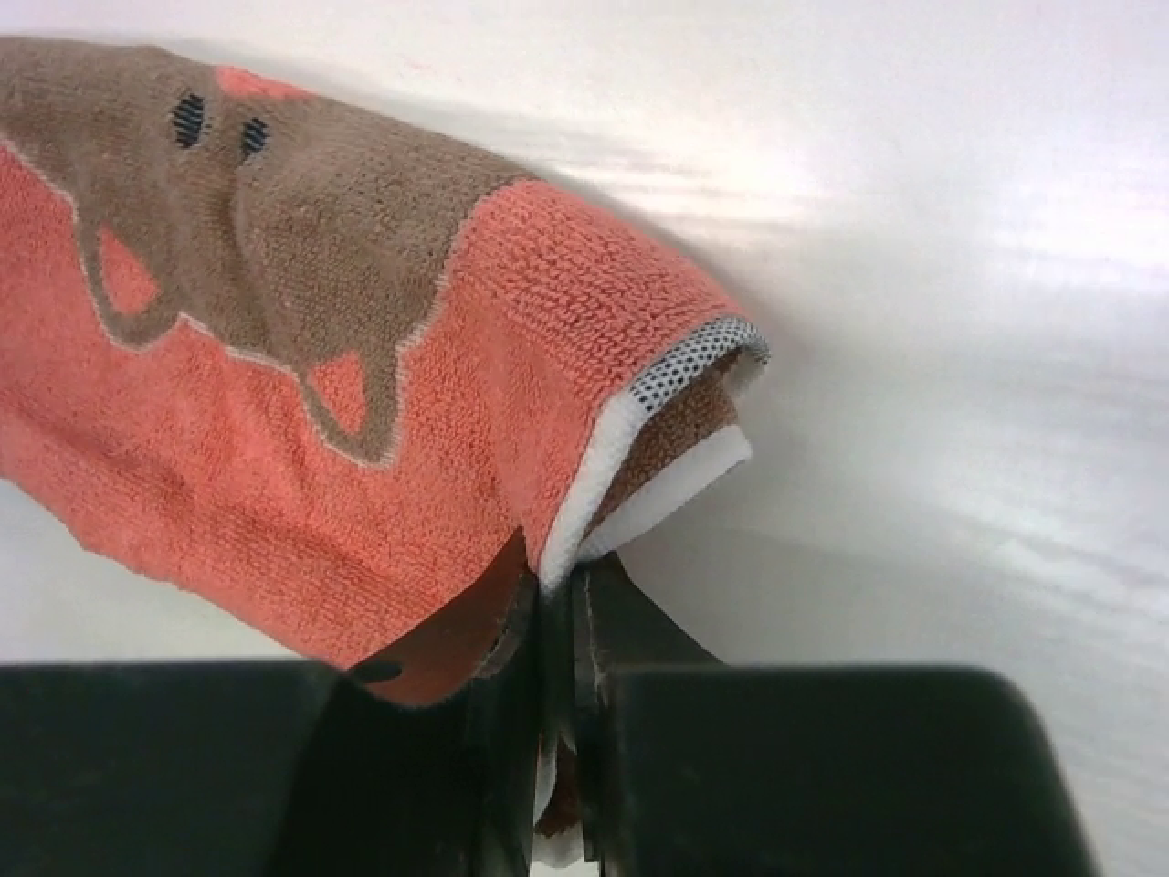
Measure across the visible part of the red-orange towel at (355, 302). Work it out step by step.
Real span ≈ 12.1 cm
Opposite edges: (249, 621), (413, 129)
Span in pixels = √((413 - 249)² + (621 - 129)²) = 519 px
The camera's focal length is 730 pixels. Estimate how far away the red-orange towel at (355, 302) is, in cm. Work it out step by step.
Depth = focal length × real span / span in pixels = 730 × 12.1 / 519 = 17.0 cm
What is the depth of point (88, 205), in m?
0.184
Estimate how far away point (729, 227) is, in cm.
13.8
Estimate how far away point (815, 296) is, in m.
0.135
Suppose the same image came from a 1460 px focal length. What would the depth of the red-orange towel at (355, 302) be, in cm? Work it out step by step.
Depth = focal length × real span / span in pixels = 1460 × 12.1 / 519 = 34.0 cm
